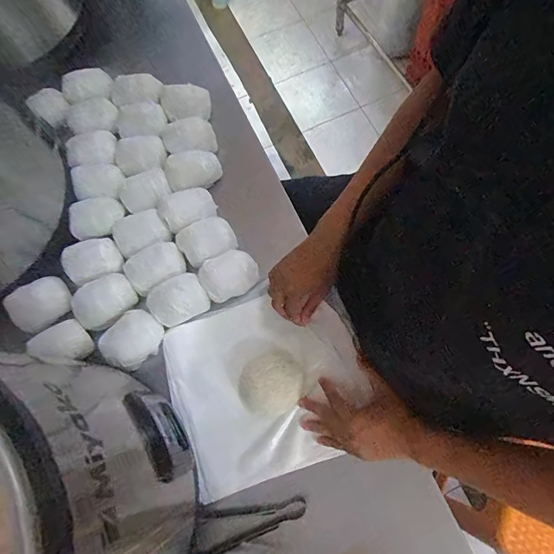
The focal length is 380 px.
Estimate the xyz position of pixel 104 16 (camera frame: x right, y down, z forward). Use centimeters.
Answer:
(-35.6, -54.2, 81.7)

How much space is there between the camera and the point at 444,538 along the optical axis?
0.51 m

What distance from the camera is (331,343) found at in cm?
56.2

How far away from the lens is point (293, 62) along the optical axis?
1707mm

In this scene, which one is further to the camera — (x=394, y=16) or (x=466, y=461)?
(x=394, y=16)

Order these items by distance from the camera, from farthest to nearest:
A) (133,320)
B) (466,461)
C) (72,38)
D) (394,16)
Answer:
(394,16), (72,38), (133,320), (466,461)

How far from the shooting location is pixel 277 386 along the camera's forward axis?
1.743 ft

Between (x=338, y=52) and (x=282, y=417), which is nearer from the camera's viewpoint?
(x=282, y=417)

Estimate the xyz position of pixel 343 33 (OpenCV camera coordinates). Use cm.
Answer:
(31.1, -112.8, 173.6)

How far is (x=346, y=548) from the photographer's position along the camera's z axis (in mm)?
505

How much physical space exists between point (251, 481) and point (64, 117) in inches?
27.75

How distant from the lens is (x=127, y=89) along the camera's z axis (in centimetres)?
72.2

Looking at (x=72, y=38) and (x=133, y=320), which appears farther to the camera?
(x=72, y=38)

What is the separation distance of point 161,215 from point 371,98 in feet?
4.55

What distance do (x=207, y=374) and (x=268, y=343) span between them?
102 millimetres

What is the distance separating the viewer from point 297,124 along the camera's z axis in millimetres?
1659

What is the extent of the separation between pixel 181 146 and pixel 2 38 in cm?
35.8

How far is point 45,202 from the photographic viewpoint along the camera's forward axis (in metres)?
0.67

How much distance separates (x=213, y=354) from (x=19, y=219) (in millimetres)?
375

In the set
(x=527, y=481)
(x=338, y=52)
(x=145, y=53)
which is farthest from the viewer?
(x=338, y=52)

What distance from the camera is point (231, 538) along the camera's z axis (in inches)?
20.13

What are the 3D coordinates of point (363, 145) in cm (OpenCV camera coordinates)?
(40.0, -60.1, 170.3)

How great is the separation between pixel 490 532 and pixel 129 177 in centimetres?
101.1
